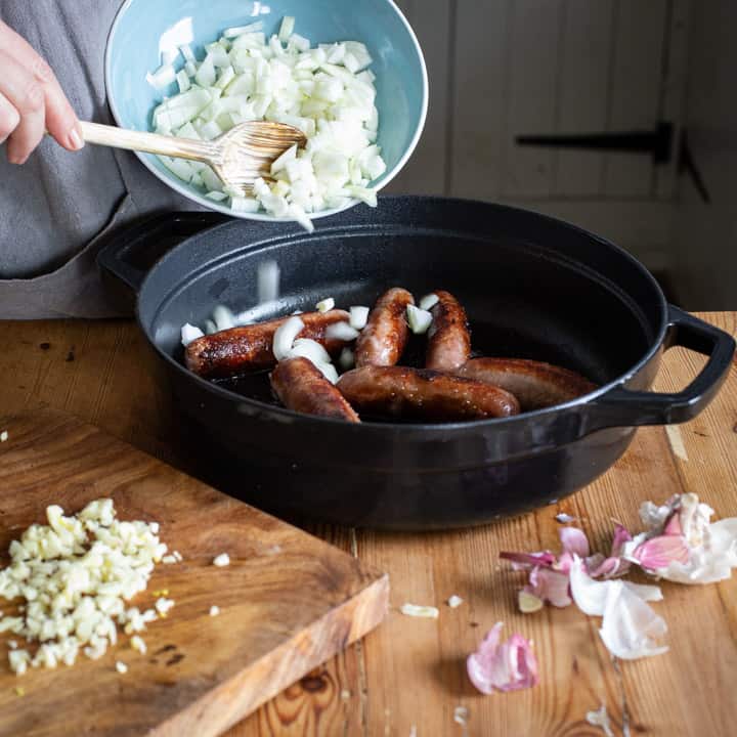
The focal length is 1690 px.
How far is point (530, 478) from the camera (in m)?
0.851
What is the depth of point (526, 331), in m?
1.042
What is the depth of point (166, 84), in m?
1.012
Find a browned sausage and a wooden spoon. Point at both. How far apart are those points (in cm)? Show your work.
Browned sausage: at (423, 395), depth ≈ 91.6 cm
Wooden spoon: at (219, 152), depth ≈ 97.4 cm
Difference across the image ≈ 18.1 cm
Depth difference = 97.4 − 91.6 = 5.8 cm
Straight-line distance = √(difference across the image² + depth difference²) = √(18.1² + 5.8²) = 19.0 cm
